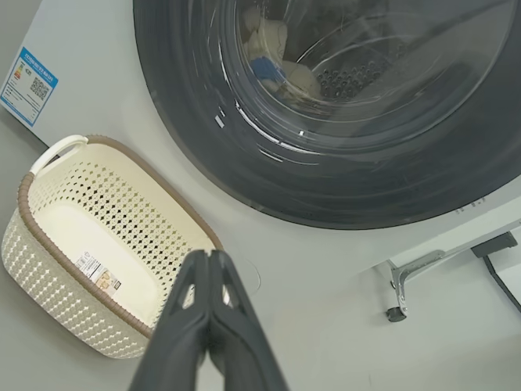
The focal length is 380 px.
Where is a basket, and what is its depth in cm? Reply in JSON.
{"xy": [104, 229], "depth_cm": 63.5}
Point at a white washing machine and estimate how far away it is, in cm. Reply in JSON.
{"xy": [379, 88], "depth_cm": 45.8}
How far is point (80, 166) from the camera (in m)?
0.564
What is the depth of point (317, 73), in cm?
47.8
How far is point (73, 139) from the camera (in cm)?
48.9
